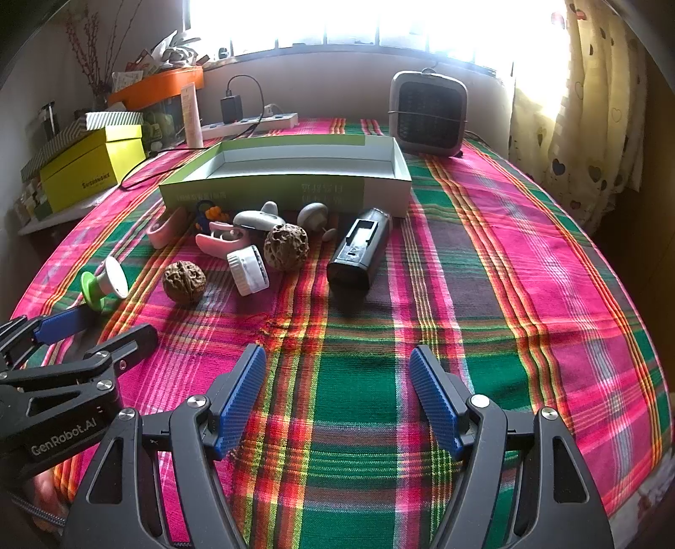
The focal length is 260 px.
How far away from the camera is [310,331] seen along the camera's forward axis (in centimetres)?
13.6

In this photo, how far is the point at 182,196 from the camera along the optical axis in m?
0.21

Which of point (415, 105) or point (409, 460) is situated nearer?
point (409, 460)

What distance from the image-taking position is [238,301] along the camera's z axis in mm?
150

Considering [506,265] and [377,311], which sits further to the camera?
[506,265]

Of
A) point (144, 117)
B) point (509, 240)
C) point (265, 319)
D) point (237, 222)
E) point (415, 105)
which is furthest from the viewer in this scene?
point (144, 117)

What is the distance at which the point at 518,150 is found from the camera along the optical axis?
556 millimetres

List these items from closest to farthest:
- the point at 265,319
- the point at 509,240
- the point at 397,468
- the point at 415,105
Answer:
the point at 397,468
the point at 265,319
the point at 509,240
the point at 415,105

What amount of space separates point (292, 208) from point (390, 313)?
126mm

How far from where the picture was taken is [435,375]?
0.09 m

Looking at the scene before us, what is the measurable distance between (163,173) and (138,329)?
0.35m

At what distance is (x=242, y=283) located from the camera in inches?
5.55

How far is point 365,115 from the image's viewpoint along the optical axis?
59.9 cm

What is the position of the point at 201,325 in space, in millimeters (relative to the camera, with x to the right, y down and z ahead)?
(-79, 25, 137)

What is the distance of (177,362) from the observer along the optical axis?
11.9cm

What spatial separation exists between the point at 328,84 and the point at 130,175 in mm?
537

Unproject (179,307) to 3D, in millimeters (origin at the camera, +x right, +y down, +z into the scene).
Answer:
(-101, 16, 146)

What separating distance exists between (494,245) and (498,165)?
0.937ft

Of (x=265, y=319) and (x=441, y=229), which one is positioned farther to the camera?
(x=441, y=229)

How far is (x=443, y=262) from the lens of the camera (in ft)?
0.57

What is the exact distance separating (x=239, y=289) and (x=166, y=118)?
2.175ft

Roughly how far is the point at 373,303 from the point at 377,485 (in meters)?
0.10

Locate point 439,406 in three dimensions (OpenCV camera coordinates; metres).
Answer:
(0.036, 0.043, 0.078)
